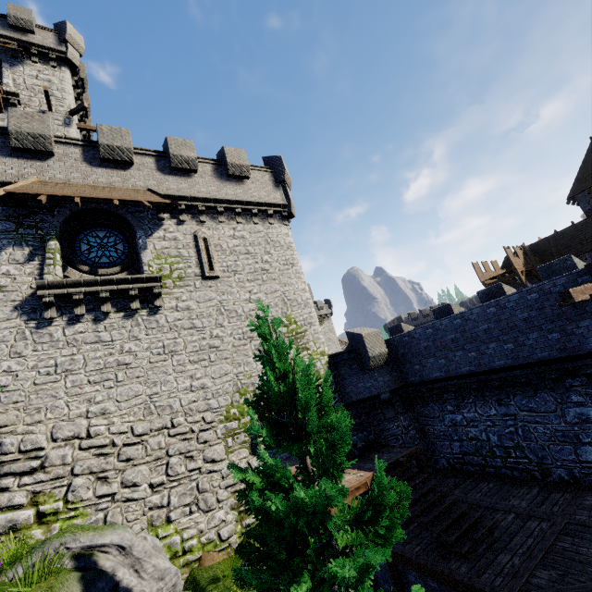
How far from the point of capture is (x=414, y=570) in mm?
9242

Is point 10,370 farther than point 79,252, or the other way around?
point 79,252

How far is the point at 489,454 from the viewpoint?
512 inches

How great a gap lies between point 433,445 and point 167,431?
42.5ft

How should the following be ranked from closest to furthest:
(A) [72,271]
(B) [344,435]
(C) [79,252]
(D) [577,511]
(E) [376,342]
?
(B) [344,435], (D) [577,511], (A) [72,271], (C) [79,252], (E) [376,342]

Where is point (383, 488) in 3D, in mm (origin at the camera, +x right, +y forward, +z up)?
(1456, 4930, -3212)

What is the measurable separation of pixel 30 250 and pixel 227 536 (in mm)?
12735

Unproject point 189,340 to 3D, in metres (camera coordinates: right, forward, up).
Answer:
(-4.63, 12.82, -1.94)

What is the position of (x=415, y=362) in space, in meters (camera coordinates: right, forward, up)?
(6.14, 15.18, -3.39)

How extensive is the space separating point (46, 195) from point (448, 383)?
1860 cm

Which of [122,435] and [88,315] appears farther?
[88,315]

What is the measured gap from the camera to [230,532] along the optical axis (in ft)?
33.8

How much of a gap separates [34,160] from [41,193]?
2.41 metres

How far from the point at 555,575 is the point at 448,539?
2.51 metres

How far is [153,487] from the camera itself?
32.8ft

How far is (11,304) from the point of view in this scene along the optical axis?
1045 centimetres

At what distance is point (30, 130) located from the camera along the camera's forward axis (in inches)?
477

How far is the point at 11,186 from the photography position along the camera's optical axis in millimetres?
10938

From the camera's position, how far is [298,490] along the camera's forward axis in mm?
4324

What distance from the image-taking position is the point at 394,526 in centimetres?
529

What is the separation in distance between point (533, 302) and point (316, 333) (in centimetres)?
937

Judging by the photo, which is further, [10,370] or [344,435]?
[10,370]

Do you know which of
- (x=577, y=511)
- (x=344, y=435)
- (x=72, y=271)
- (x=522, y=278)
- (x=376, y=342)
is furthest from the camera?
(x=522, y=278)
